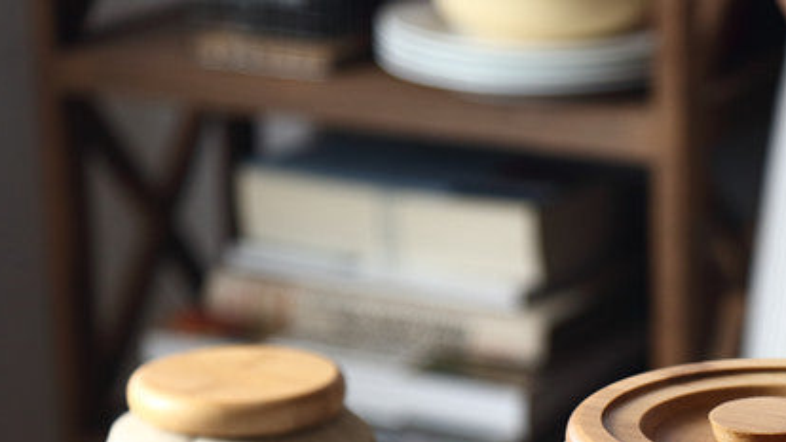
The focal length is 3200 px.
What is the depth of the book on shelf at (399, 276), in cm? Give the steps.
Opposite edges: (223, 256), (528, 302)
Real size ≈ 28.6 cm
Size in the image = √((528 - 223)² + (302 - 256)²) = 308 px
Distance = focal length · real size / size in the image = 3200 · 28.6 / 308 = 297.1 cm
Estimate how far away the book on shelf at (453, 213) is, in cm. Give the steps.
Opposite edges: (234, 185), (620, 236)
Real size ≈ 36.1 cm
Size in the image = √((620 - 234)² + (236 - 185)²) = 389 px
Distance = focal length · real size / size in the image = 3200 · 36.1 / 389 = 297.0 cm
